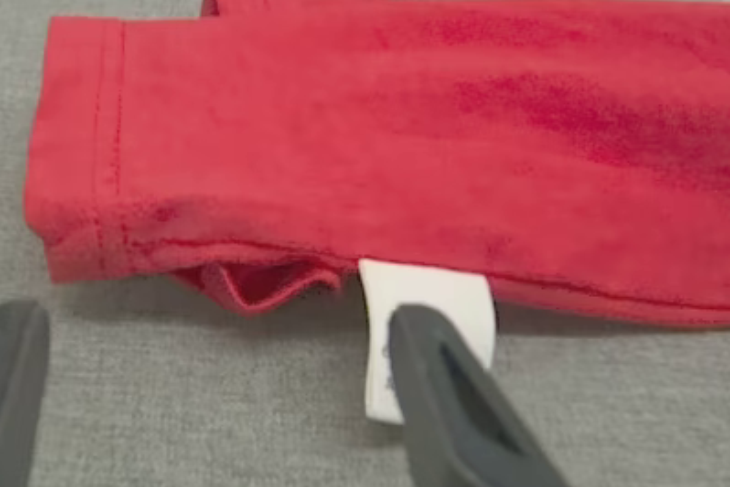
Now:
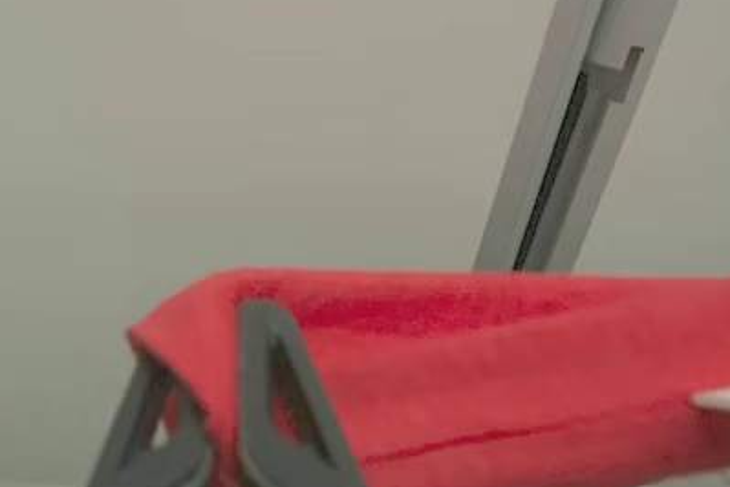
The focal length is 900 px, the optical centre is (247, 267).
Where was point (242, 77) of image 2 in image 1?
out of view
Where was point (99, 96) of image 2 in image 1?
out of view
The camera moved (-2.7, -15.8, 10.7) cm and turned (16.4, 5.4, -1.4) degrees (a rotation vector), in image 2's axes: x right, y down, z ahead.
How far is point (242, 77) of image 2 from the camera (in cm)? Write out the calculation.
Same point in image 1: out of view, so can't triangulate
Depth ≈ 48.0 cm
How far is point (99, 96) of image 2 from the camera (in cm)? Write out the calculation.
Same point in image 1: out of view, so can't triangulate
Depth ≈ 48.9 cm
